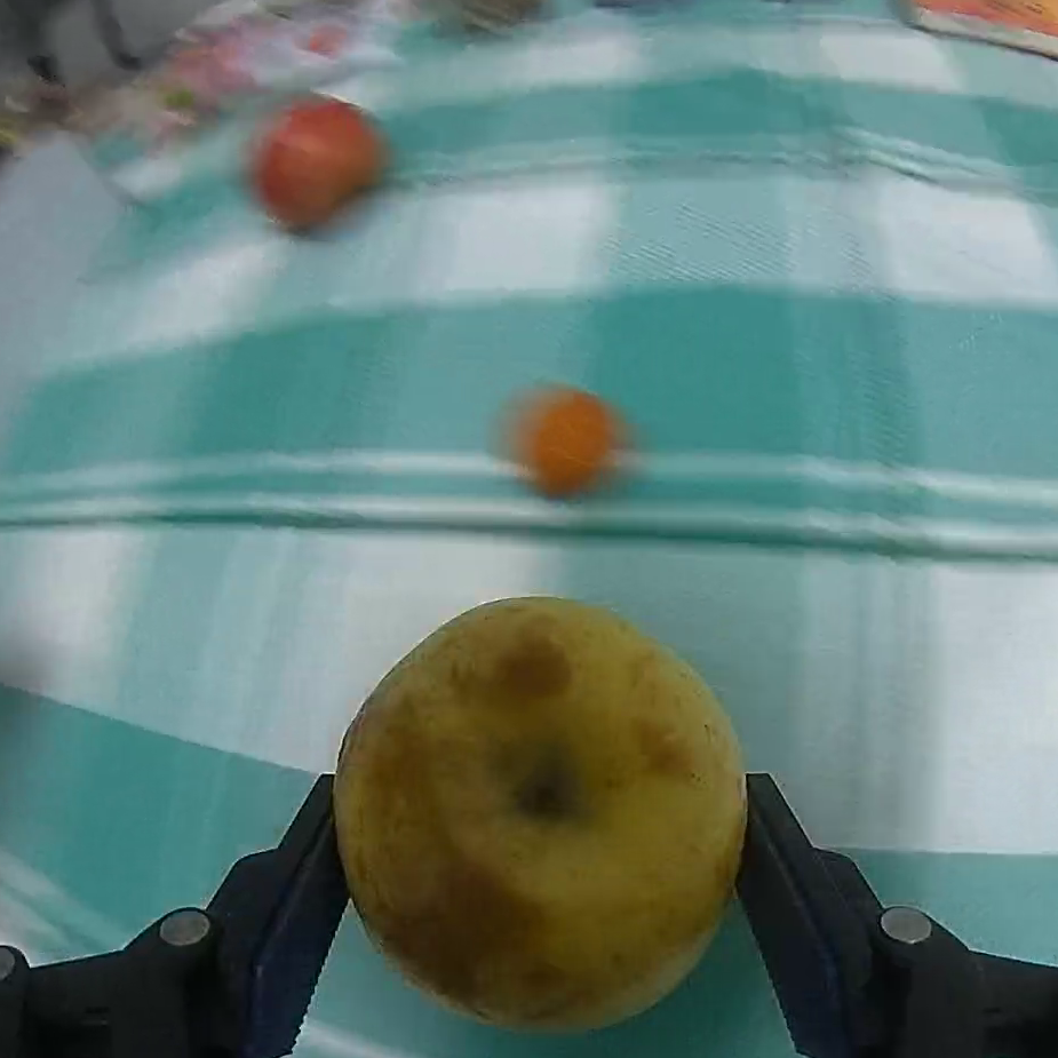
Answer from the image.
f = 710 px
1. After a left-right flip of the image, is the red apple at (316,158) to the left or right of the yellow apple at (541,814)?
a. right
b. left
a.
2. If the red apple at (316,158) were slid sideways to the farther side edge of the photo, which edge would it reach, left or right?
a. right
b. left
a.
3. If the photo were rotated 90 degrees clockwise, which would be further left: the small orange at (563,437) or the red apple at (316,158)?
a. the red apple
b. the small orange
b.
